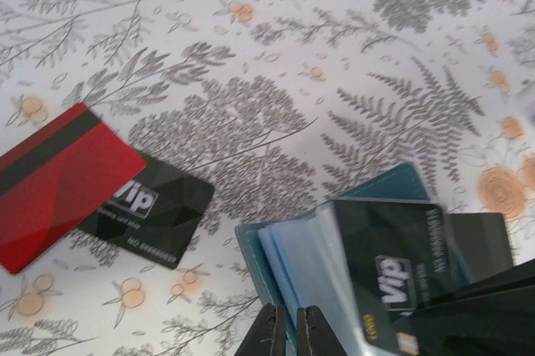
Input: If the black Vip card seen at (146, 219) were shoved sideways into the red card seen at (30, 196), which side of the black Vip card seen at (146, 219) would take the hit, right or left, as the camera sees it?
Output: left
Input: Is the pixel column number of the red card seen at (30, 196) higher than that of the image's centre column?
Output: no
